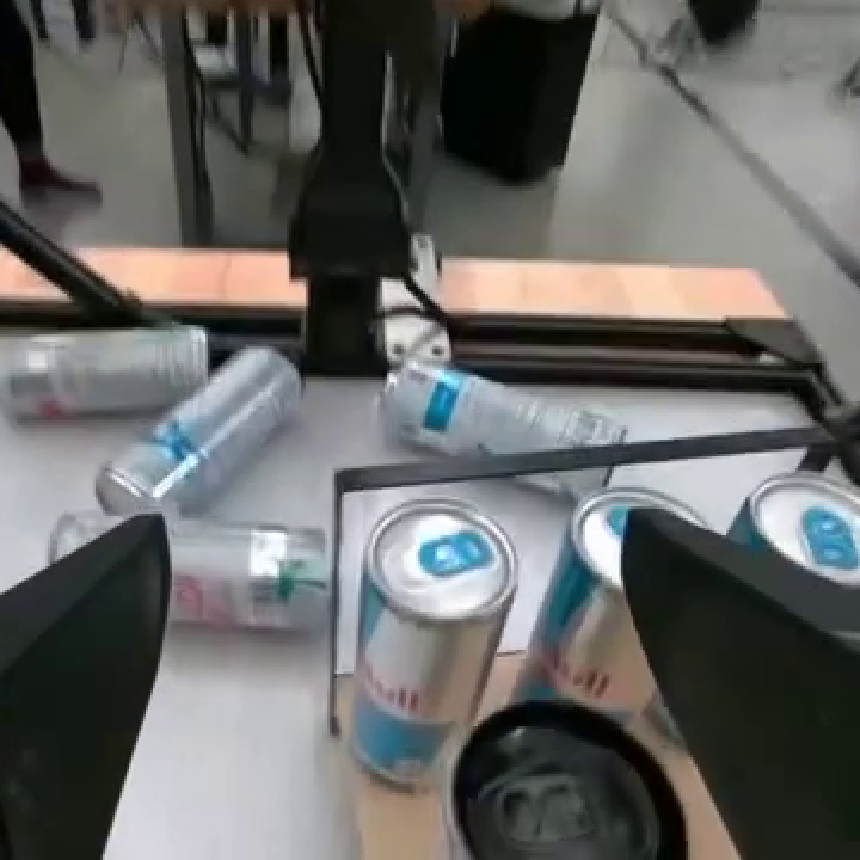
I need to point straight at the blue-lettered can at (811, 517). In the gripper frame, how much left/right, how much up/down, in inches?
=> The in-plane displacement from the gripper axis to the blue-lettered can at (811, 517) amounts to 6.6 inches to the right and 2.9 inches down.
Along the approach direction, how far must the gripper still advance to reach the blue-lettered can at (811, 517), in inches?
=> Roughly 6.1 inches ahead of the tips.
